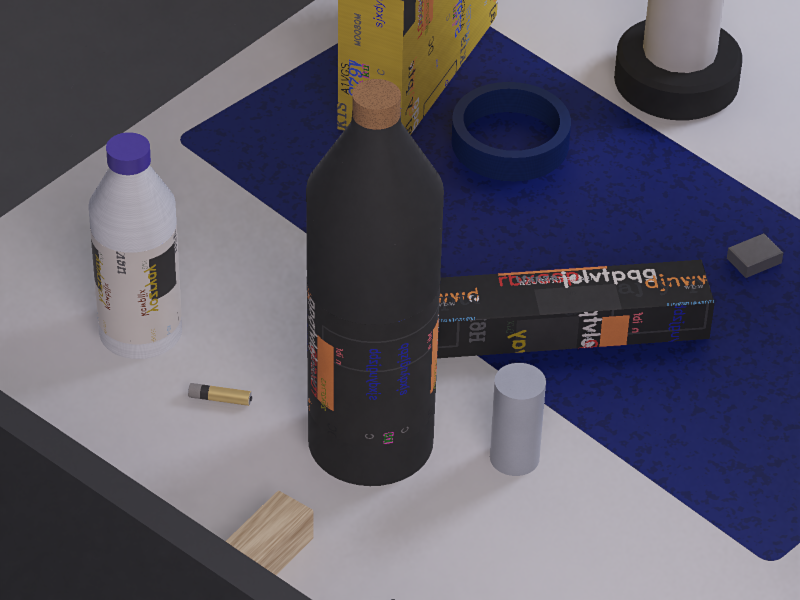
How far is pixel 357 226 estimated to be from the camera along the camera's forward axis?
1633 mm

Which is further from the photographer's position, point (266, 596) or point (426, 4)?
point (426, 4)

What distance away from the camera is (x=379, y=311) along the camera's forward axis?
66.11 inches

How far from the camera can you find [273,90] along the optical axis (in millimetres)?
2103

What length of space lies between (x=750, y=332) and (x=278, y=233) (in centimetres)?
36.3

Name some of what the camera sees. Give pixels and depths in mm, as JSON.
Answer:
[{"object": "box", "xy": [574, 308], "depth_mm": 1870}, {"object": "battery", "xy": [220, 394], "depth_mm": 1842}]

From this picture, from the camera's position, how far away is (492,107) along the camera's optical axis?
2082mm

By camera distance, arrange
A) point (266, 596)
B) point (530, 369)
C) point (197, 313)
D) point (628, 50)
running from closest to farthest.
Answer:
point (266, 596) → point (530, 369) → point (197, 313) → point (628, 50)

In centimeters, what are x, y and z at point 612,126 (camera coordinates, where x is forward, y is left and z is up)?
(207.8, -16.9, 13.8)

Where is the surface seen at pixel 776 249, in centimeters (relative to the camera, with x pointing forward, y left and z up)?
(195.7, -28.3, 3.8)

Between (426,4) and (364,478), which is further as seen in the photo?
(426,4)

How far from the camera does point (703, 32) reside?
6.726 ft

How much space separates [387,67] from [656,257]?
9.95 inches

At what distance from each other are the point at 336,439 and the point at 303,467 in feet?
0.152

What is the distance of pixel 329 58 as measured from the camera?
213.4 cm

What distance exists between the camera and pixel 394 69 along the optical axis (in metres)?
2.000

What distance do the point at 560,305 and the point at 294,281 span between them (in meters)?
0.206

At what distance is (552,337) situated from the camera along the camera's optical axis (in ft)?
6.178
